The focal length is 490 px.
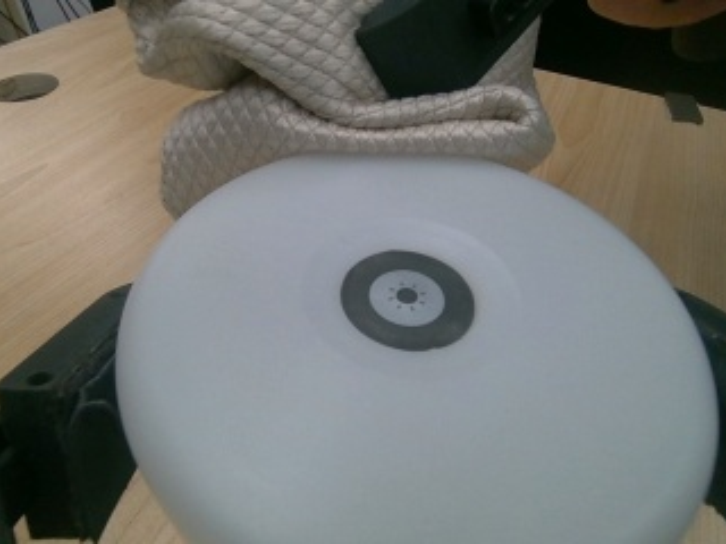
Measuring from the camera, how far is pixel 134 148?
309 mm

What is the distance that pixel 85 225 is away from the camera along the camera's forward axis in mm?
254

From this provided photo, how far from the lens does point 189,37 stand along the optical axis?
88 millimetres

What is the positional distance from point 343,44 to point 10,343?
0.196 m

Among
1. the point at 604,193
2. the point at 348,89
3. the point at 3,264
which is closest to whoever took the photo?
the point at 348,89

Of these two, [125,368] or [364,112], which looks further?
[364,112]

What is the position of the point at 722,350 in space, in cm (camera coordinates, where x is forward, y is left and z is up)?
(7.0, -4.9, -1.1)

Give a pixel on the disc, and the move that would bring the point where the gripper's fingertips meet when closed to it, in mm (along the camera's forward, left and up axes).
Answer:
(409, 375), offset (-57, -2, -4)

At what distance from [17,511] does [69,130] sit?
324mm

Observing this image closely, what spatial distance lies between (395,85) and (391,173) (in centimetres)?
1.9

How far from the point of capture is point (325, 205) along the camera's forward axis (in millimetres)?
78

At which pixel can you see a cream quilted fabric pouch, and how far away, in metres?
(341, 125), 0.090 metres

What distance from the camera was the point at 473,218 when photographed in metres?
0.079

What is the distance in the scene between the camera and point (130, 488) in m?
0.163

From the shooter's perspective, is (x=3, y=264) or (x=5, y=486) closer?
(x=5, y=486)

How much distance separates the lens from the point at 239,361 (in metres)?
0.056

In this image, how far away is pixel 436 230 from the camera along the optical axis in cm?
7.6

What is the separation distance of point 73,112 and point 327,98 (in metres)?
0.326

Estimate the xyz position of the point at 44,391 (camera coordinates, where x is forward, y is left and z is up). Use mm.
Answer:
(60, 40, -15)
